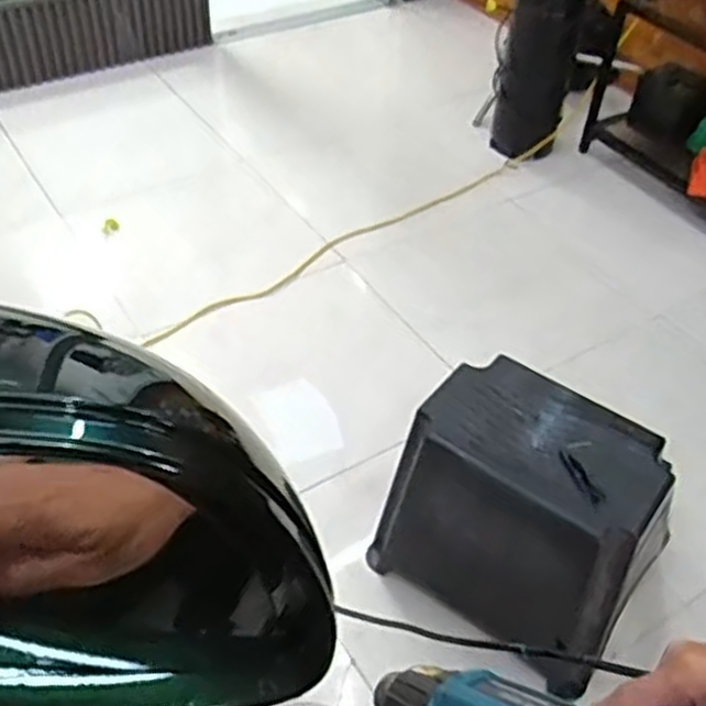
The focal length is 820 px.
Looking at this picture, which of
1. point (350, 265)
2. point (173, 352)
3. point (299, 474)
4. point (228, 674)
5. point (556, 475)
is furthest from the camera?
point (350, 265)

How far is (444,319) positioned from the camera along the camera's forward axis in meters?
2.15

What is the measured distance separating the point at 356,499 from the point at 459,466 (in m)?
0.47

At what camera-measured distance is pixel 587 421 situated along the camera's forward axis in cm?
135.3

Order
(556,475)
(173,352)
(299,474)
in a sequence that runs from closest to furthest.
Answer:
1. (556,475)
2. (299,474)
3. (173,352)

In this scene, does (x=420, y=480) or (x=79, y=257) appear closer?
(x=420, y=480)

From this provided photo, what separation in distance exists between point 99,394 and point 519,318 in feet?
6.54

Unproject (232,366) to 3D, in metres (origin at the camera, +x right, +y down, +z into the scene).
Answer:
(-0.300, 0.034, 2.043)

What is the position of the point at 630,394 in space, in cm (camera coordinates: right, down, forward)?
(68.0, 10.1, 202.9)

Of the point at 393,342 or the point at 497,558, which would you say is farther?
the point at 393,342

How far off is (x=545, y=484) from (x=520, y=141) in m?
1.64

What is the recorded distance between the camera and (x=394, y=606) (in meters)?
1.58

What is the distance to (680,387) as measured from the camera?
79.44 inches

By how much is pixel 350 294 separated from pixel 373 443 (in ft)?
1.63

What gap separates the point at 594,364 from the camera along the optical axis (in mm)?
2090

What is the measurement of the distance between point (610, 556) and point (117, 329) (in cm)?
135.6

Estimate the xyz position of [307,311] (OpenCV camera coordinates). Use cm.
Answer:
(-12.0, -10.8, 214.9)

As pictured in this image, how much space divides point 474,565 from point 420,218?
4.154ft

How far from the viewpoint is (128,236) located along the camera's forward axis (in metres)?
2.40

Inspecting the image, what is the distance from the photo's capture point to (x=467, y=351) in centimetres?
210.0

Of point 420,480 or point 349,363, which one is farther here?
point 349,363

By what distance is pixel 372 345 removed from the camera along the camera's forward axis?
2.09 m

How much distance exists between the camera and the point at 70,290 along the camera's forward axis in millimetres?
2280
